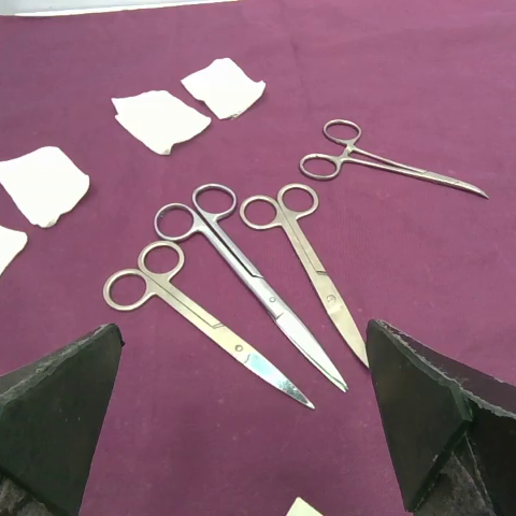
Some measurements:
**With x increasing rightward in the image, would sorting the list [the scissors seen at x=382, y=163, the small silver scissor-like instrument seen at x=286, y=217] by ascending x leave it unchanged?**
No.

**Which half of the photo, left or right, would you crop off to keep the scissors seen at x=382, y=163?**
Left.

